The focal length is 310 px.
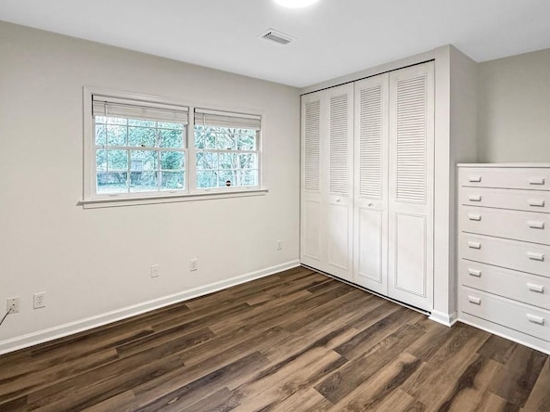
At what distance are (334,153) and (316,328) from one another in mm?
2111

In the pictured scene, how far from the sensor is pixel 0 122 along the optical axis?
233 cm

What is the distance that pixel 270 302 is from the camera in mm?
3313

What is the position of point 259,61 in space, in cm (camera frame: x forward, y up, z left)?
(323, 147, 16)

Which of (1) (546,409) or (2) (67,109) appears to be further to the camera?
(2) (67,109)

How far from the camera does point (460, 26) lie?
7.97 feet

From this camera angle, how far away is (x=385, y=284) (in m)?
3.42

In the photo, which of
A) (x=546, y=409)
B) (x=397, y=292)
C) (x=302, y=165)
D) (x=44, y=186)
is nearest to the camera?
(x=546, y=409)

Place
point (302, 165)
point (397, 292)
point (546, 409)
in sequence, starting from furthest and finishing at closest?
point (302, 165) → point (397, 292) → point (546, 409)

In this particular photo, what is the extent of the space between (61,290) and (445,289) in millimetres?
3367

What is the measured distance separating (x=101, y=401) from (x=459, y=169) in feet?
10.8

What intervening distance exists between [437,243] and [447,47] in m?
1.74

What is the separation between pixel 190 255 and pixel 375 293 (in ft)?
6.89

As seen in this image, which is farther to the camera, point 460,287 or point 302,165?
point 302,165

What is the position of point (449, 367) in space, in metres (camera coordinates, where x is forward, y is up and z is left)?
(2.20, -1.14, -1.23)

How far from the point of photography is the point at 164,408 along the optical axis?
6.01 ft

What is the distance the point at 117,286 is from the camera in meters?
2.93

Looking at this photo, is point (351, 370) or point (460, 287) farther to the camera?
point (460, 287)

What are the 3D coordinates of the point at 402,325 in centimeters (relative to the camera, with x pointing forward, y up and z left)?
(283, -108, -116)

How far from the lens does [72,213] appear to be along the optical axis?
2.67m

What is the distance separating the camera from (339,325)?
283 cm

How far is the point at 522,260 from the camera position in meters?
2.53

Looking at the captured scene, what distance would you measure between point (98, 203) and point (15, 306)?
0.99 meters
